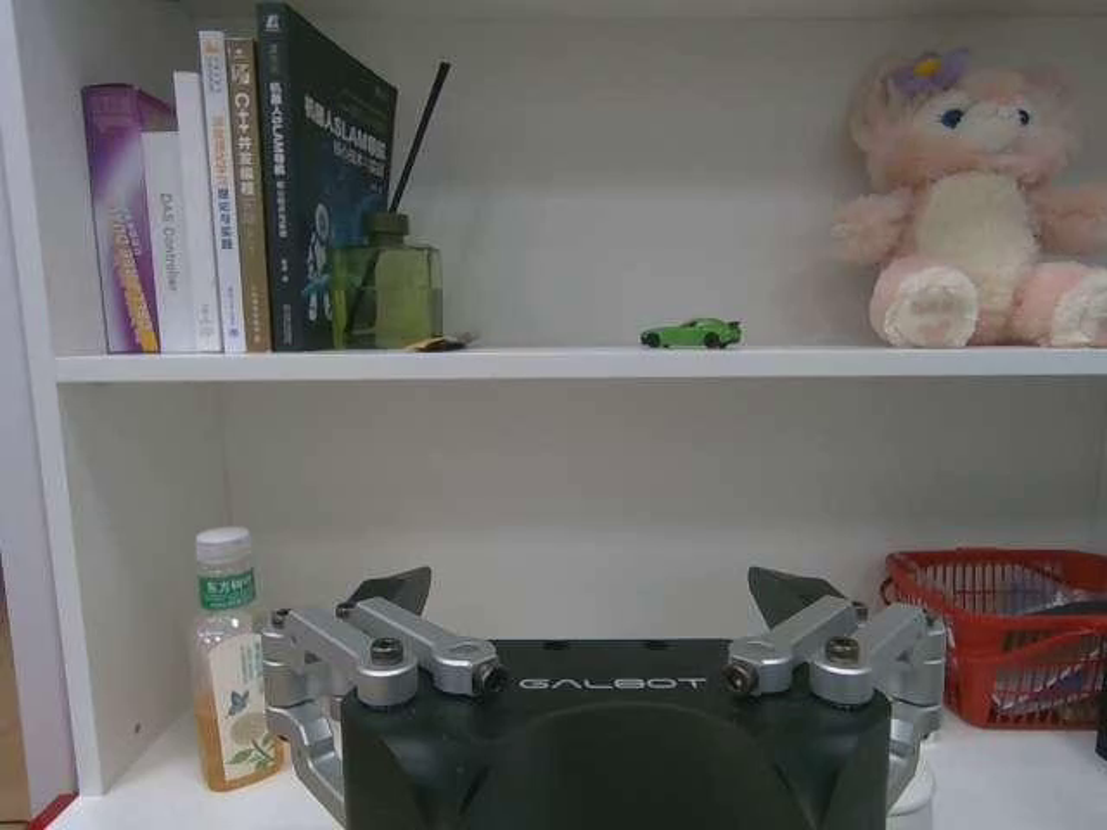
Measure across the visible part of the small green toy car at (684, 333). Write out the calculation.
Actual size: about 8.0 cm
Opposite edges: (642, 333), (741, 333)
Size in pixels = 741 - 642 = 99 px
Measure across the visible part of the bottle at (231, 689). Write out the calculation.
Actual size: about 20.6 cm
Opposite edges: (206, 531), (246, 784)
Size in pixels = sqrt((246 - 206)^2 + (784 - 531)^2) = 256 px
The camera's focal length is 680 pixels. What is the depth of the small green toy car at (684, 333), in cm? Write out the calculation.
Depth = focal length * actual size / size in pixels = 680 * 8.0 / 99 = 54.9 cm
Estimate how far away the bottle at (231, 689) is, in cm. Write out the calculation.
Depth = focal length * actual size / size in pixels = 680 * 20.6 / 256 = 54.7 cm
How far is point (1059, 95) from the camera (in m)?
0.614
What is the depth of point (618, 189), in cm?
69.7
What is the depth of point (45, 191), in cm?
47.6
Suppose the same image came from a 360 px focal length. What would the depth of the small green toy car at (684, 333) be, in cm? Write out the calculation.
Depth = focal length * actual size / size in pixels = 360 * 8.0 / 99 = 29.1 cm
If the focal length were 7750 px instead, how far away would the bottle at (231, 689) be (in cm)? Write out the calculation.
Depth = focal length * actual size / size in pixels = 7750 * 20.6 / 256 = 623.6 cm
